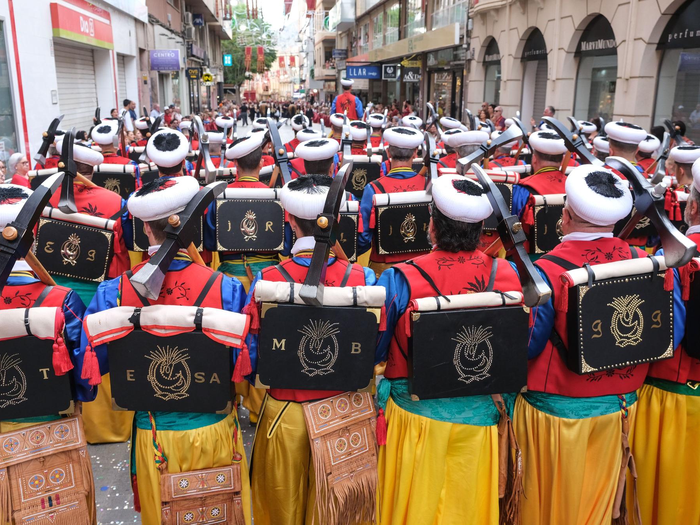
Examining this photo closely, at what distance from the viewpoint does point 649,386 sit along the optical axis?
9.37ft

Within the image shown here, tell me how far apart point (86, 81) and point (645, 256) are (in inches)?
600

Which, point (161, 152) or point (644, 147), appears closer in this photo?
point (161, 152)

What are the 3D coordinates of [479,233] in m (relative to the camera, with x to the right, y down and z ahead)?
(0.55, -0.12, 2.55)

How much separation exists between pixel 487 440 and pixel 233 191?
2.22 metres

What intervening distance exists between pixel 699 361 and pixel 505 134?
1714 millimetres

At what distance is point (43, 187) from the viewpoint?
2194 mm

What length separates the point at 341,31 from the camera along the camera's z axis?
4468 centimetres

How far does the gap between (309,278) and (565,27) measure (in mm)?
13692

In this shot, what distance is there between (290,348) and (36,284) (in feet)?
3.47

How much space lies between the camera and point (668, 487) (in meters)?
2.88

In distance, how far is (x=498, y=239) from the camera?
2.90 meters

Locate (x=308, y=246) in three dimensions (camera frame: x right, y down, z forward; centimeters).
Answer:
(-18, -7, 251)

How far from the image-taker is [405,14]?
28.1 meters

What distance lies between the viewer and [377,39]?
34.3m

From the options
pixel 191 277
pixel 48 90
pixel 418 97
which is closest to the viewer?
pixel 191 277

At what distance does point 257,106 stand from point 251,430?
154 feet

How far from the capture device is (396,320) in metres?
2.55

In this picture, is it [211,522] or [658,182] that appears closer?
[211,522]

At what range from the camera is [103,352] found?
242cm

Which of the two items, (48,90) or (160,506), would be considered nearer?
(160,506)

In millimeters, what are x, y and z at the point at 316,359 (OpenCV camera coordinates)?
(-134, 390, 2381)

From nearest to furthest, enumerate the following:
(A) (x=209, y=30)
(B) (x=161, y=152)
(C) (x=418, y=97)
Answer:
(B) (x=161, y=152), (C) (x=418, y=97), (A) (x=209, y=30)
